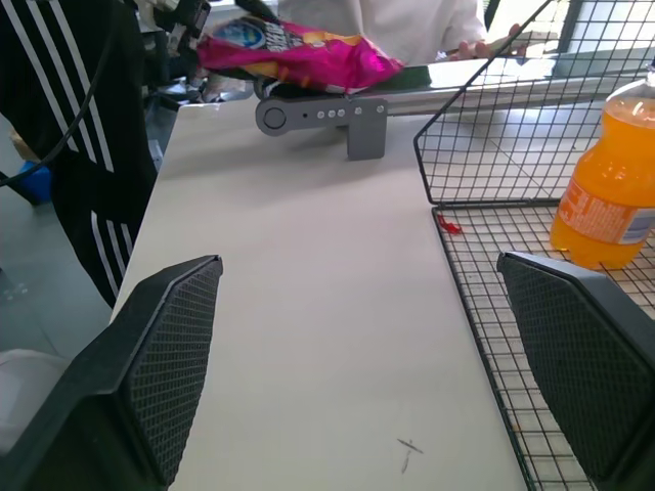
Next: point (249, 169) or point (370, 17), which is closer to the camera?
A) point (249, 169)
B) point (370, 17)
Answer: A) point (249, 169)
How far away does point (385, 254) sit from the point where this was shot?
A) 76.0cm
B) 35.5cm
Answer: B) 35.5cm
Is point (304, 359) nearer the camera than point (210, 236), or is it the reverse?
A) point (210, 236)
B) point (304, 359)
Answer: B) point (304, 359)
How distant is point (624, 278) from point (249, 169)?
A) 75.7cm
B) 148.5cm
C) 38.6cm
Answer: C) 38.6cm
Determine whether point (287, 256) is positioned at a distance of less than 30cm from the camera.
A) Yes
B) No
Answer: B) No
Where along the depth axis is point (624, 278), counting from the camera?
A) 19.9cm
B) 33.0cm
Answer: B) 33.0cm
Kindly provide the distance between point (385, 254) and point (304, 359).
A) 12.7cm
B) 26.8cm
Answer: A) 12.7cm
